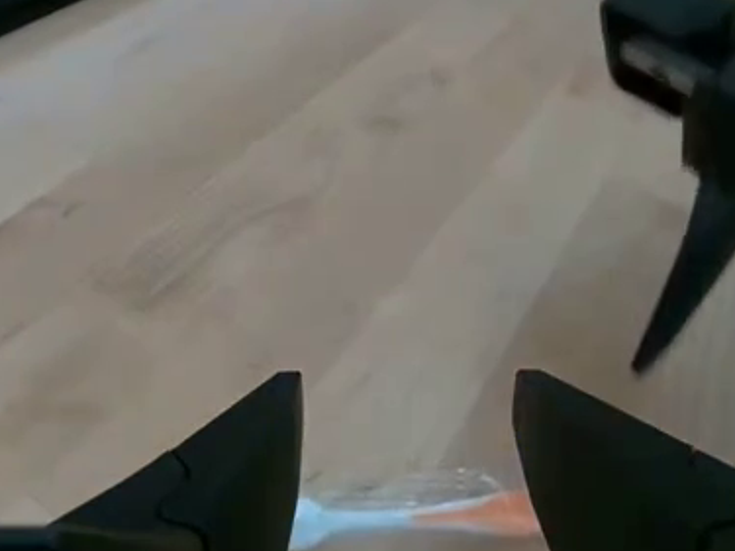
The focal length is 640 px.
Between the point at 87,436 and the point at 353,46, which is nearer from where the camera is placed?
the point at 87,436

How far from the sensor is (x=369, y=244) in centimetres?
25.6

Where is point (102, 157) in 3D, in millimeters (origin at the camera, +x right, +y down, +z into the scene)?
(-116, -52, 274)

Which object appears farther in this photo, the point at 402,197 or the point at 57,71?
the point at 57,71

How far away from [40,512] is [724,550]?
176 millimetres

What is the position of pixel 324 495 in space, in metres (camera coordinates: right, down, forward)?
(-0.013, 0.065, 0.187)

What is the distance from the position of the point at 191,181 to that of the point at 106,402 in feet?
0.353

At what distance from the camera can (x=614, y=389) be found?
0.731 feet

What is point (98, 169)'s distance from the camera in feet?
0.879

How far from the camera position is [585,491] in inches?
3.19

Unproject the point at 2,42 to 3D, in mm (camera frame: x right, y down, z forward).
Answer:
(-190, -122, 322)

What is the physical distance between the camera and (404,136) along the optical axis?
1.000 feet

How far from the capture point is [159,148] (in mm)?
282

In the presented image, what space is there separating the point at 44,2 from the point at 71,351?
233mm

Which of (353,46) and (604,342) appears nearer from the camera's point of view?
(604,342)

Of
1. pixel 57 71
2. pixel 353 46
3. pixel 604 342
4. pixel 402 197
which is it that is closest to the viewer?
pixel 604 342

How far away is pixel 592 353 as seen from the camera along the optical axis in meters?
0.231

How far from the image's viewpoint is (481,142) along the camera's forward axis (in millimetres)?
307

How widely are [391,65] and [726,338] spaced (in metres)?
0.210

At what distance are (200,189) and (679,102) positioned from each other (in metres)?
0.185

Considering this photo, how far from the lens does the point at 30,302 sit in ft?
0.723

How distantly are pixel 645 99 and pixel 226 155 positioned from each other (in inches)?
6.76

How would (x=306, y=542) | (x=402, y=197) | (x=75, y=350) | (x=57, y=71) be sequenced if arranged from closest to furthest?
(x=306, y=542) → (x=75, y=350) → (x=402, y=197) → (x=57, y=71)
